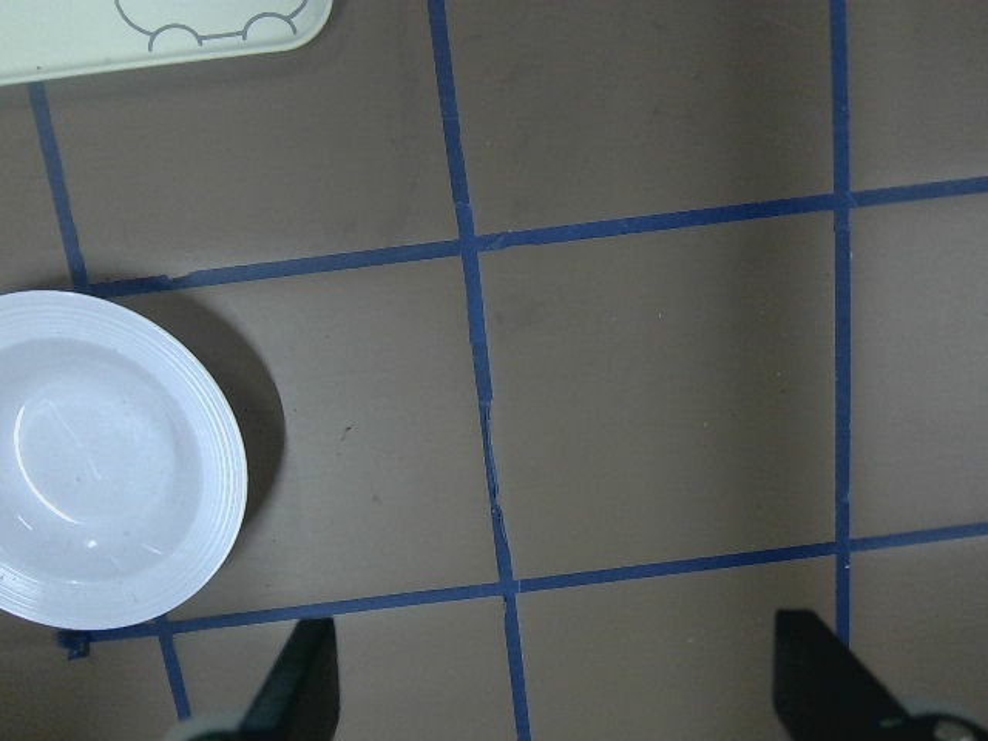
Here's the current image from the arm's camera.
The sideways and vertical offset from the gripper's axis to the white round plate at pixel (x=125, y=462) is 10.2 inches to the left and 1.2 inches down.
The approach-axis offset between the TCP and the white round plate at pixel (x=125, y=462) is 12.2 inches.
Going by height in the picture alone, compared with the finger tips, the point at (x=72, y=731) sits lower.
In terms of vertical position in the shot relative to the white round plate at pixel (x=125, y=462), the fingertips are further down.
